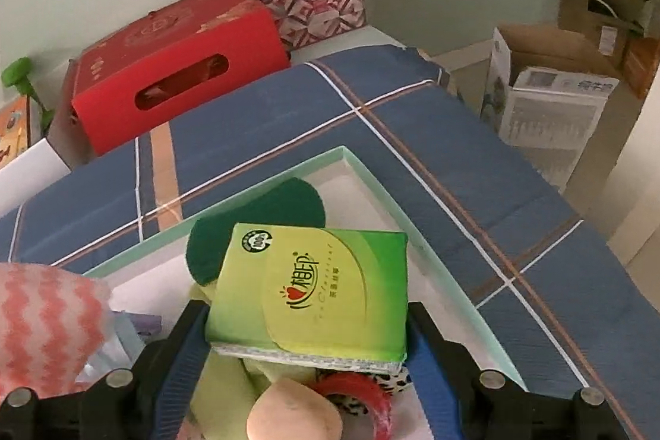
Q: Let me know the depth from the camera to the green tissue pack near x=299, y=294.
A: I'd say 11 centimeters.
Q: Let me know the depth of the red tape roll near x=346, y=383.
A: I'd say 18 centimeters.
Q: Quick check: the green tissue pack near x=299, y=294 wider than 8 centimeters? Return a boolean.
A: false
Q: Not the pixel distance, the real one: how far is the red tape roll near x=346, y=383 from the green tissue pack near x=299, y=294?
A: Roughly 10 centimeters in a straight line.
